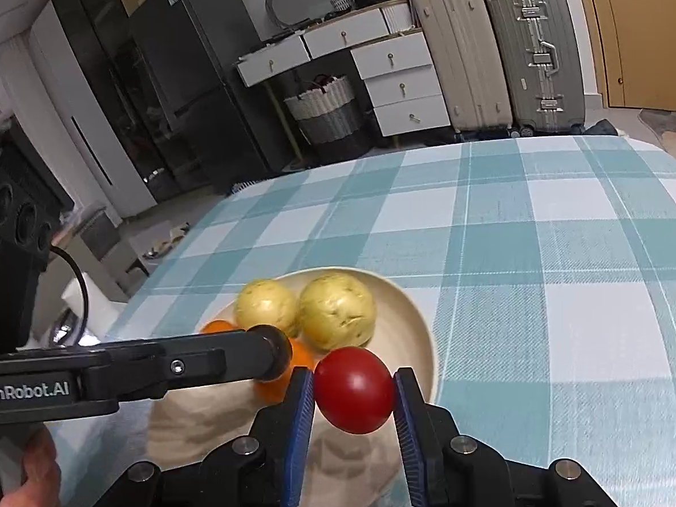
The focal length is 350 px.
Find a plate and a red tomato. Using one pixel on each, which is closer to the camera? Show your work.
Plate: pixel (349, 469), depth ~ 16.5 cm
Red tomato: pixel (352, 384), depth ~ 11.2 cm
Comparison: 11.2 < 16.5
Closer to the camera: red tomato
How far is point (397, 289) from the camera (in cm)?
21.4
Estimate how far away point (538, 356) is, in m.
0.176
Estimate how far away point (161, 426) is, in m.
0.205
